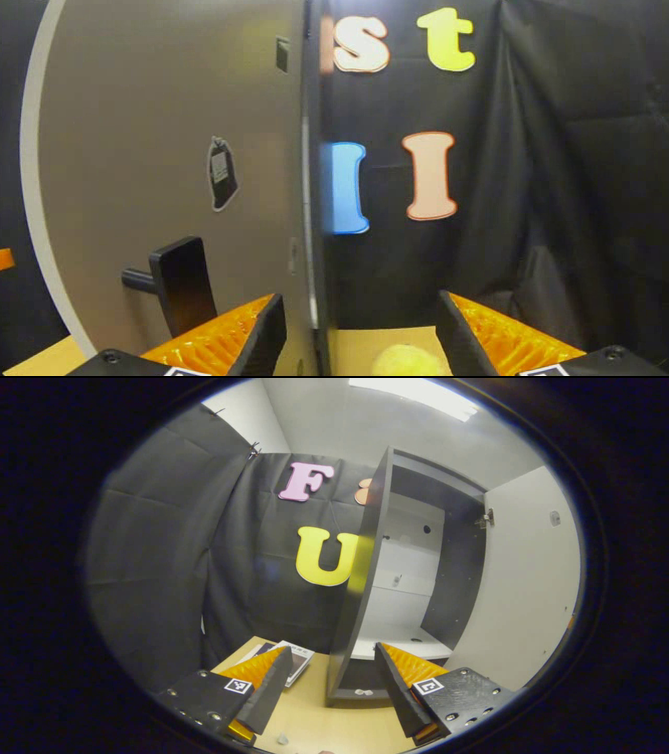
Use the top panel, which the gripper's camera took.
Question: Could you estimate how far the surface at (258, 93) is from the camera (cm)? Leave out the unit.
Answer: 27.6

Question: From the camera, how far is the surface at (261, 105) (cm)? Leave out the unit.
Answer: 28.4

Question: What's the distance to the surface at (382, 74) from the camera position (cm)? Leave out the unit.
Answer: 89.6

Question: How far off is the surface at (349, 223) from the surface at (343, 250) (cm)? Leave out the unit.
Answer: 10.4

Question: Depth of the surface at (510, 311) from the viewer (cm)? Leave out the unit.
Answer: 88.6

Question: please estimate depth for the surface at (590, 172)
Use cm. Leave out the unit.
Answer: 57.0

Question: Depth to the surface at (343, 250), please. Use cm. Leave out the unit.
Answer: 92.2

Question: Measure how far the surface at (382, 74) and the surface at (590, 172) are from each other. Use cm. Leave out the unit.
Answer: 65.6

